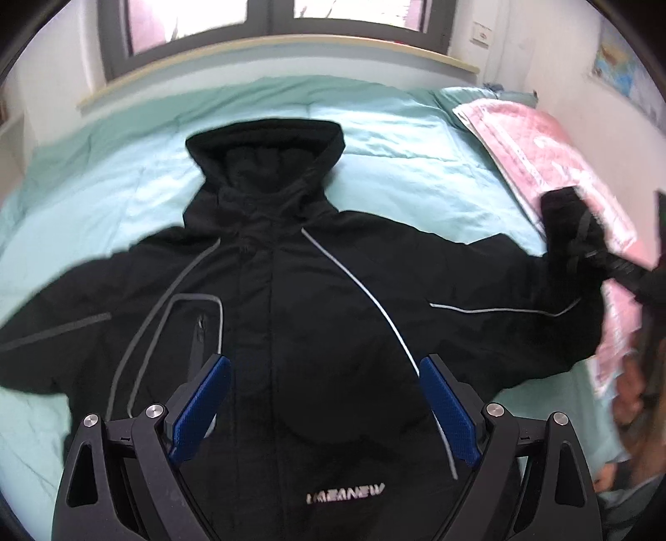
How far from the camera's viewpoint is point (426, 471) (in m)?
0.19

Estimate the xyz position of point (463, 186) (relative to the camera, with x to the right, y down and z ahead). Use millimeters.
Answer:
(277, -199, 445)

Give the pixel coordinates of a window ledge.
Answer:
(270, 39)

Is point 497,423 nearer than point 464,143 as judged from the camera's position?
Yes

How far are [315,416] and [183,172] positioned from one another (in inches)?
19.31

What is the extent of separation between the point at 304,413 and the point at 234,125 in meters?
0.44

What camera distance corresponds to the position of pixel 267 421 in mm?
217

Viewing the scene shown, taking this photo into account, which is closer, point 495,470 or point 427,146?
point 495,470

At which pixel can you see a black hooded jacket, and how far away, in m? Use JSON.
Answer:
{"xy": [325, 333], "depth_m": 0.272}

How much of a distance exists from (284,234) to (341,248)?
0.08m

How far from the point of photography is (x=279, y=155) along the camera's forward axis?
0.39 metres

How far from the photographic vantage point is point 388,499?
0.17 metres

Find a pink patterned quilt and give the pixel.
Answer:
(554, 167)

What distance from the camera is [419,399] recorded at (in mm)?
231

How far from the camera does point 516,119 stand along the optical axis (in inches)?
16.09

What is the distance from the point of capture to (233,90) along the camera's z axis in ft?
1.75

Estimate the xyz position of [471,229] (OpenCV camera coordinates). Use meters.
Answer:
(0.243, -0.092, 0.379)

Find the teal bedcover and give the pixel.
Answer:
(104, 187)

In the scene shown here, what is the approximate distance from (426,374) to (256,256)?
264 millimetres

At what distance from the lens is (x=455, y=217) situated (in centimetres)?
39.3

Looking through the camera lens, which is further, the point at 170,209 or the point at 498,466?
the point at 170,209
